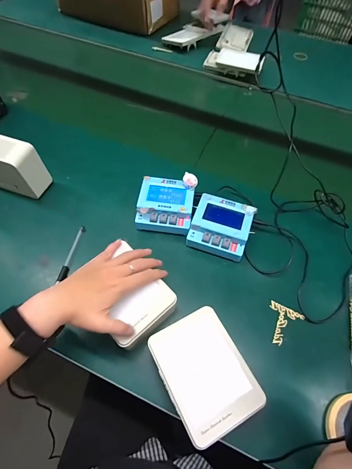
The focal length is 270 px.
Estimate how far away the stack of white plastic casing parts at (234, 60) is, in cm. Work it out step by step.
Endpoints: (206, 57), (262, 68)
Actual span ~ 17.5 cm
Span in pixels = sqrt((262 - 206)**2 + (68 - 57)**2) = 57 px
Distance from the camera = focal length * actual span / span in pixels = 270 * 17.5 / 57 = 82.9 cm
